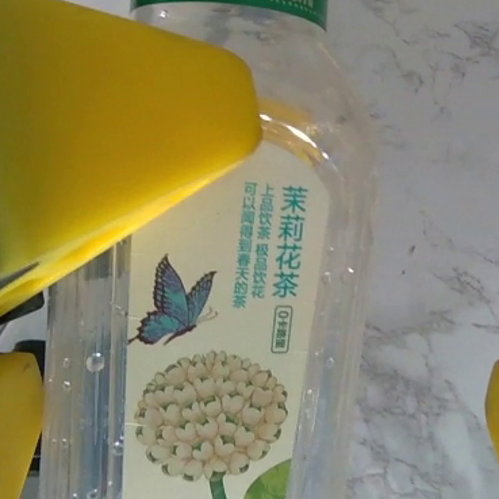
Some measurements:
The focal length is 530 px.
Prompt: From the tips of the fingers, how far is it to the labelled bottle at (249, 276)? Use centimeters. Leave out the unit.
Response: 2.3

